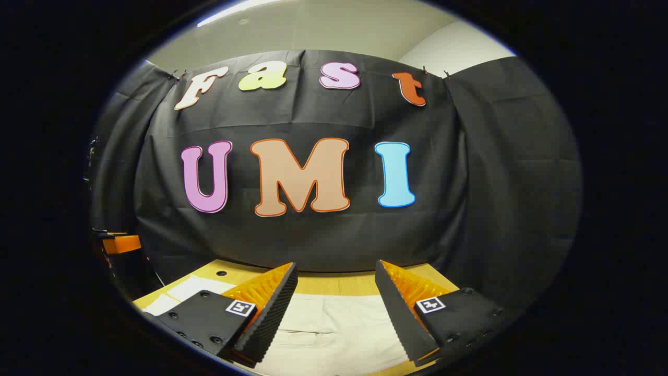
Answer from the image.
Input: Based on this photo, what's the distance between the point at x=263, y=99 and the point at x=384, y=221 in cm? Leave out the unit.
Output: 70
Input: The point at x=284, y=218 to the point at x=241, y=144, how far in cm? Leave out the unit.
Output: 33
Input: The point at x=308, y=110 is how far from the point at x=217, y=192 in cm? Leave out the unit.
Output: 46
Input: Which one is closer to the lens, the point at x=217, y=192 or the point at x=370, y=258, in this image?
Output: point at x=217, y=192
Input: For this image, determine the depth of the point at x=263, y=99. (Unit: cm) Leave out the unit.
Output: 51
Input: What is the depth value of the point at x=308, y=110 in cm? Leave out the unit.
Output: 54
